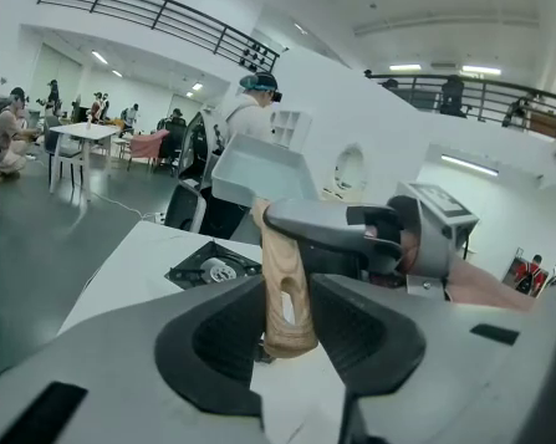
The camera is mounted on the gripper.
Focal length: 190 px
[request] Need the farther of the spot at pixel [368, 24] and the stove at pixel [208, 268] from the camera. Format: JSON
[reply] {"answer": "spot at pixel [368, 24]"}
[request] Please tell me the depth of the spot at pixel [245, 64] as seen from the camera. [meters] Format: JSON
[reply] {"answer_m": 3.41}
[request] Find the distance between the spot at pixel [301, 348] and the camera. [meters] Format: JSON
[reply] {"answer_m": 0.11}
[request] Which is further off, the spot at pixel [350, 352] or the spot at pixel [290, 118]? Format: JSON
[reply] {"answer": "spot at pixel [290, 118]"}
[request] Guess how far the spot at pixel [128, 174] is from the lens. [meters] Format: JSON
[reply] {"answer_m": 2.66}
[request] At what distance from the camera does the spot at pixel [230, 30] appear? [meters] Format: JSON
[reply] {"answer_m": 2.76}
